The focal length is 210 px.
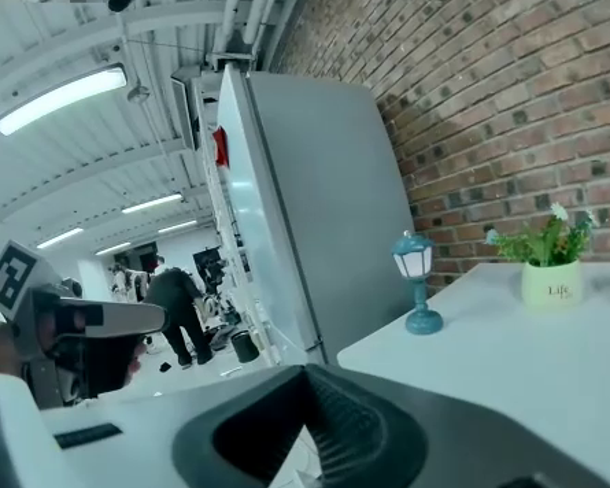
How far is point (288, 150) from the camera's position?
1.766 ft

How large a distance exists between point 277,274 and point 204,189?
4177 mm

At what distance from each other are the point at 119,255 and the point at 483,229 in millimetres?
5320

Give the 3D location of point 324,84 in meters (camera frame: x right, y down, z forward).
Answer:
(0.064, -0.539, 0.614)

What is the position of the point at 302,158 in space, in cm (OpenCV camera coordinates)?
(-0.7, -23.5, 55.2)

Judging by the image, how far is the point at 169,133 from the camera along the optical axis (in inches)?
92.22

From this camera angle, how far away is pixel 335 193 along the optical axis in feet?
1.92

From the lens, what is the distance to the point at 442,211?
2.170 ft

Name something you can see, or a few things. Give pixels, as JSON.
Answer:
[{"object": "pot", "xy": [551, 284]}]

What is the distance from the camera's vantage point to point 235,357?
1893 millimetres

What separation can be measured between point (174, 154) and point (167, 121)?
0.55 metres

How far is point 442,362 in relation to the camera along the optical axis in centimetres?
24.1

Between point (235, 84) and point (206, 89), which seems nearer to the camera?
point (235, 84)

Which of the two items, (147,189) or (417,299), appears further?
(147,189)

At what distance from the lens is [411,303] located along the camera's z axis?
0.68 m

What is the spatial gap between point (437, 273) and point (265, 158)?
73.3 cm

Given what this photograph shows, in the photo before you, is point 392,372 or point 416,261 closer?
point 392,372

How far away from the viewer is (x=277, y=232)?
497 mm
